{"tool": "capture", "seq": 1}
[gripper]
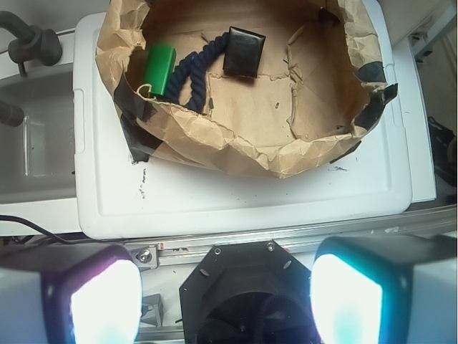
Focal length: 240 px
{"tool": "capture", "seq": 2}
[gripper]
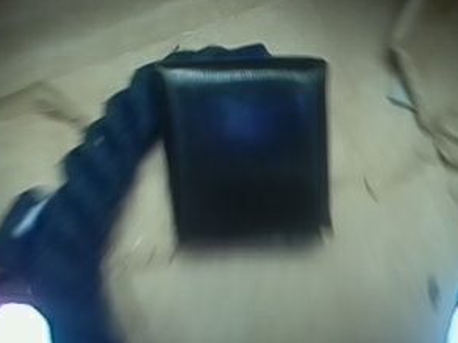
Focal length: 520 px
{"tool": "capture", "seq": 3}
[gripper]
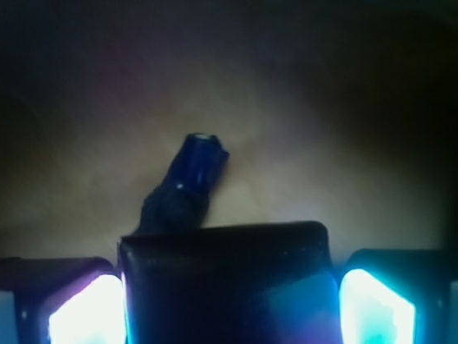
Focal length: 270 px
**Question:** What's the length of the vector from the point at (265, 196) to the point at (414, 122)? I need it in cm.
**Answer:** 5.2 centimeters

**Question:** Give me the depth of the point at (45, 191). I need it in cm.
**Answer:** 6.5 centimeters

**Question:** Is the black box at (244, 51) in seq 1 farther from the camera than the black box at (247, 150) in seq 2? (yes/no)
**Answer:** yes

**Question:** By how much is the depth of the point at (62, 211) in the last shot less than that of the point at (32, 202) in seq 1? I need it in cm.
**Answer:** 22.1 centimeters

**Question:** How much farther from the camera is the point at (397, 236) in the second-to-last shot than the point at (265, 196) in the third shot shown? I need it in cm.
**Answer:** 8.3 centimeters

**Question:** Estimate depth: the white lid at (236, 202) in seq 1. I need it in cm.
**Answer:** 28.1 centimeters

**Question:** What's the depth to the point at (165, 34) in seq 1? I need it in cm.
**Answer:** 28.8 centimeters

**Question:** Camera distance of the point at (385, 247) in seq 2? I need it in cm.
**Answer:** 15.4 centimeters

